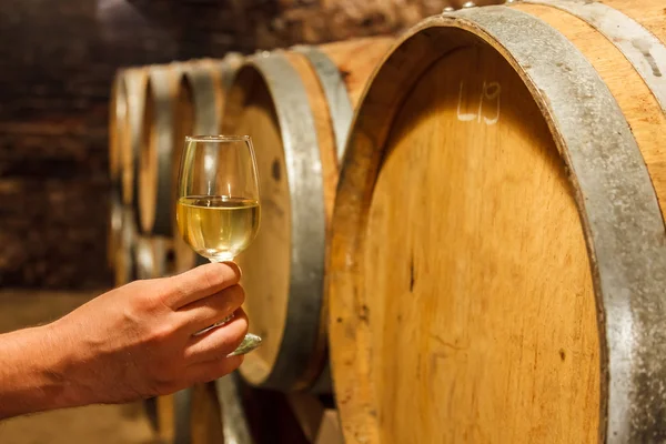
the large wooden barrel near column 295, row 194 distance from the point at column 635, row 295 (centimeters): 78
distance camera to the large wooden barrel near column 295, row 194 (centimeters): 176
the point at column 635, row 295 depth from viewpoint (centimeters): 108
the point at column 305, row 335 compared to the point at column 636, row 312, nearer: point at column 636, row 312
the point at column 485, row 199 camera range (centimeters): 136
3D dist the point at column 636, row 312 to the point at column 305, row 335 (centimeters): 81
